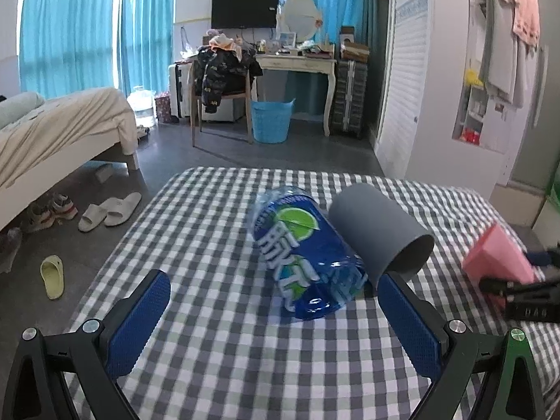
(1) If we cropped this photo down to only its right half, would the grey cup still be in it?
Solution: Yes
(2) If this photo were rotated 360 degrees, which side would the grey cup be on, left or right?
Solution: Right
